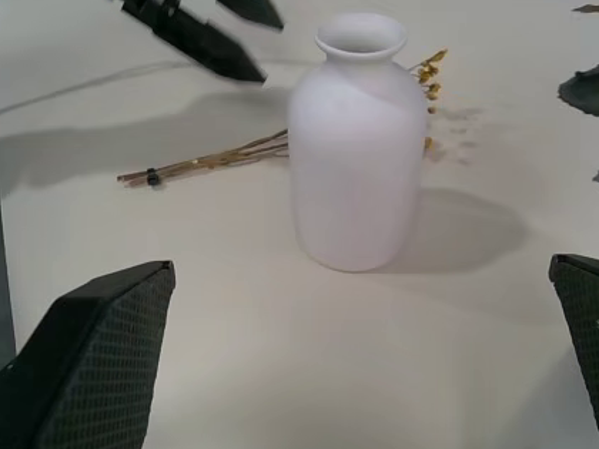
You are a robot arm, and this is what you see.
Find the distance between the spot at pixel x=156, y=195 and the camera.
About 395 mm
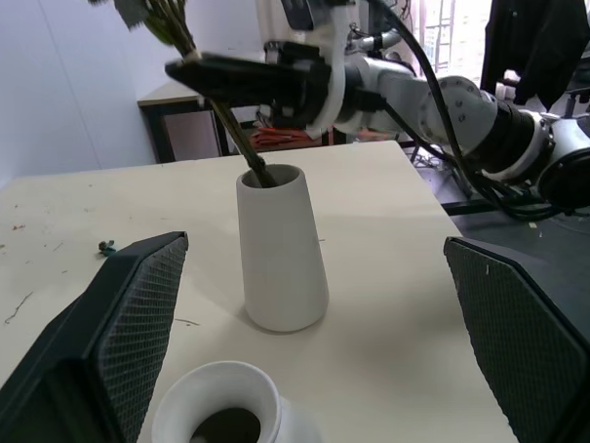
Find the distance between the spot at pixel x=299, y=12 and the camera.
About 272 mm
